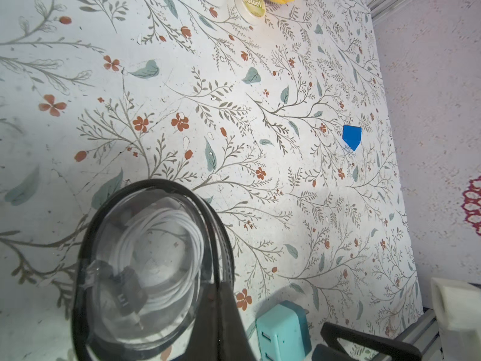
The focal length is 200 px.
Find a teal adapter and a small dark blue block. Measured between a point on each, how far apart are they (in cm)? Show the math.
Teal adapter: pixel (283, 325), depth: about 18.4 cm
Small dark blue block: pixel (351, 132), depth: about 36.3 cm
Gap across the image: about 27.0 cm
Depth gap = 36.3 - 18.4 = 17.9 cm
Total distance = sqrt(gap across the image^2 + depth gap^2) = sqrt(27.0^2 + 17.9^2) = 32.4 cm
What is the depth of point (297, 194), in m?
0.256
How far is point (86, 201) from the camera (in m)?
0.139
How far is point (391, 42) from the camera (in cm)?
54.4
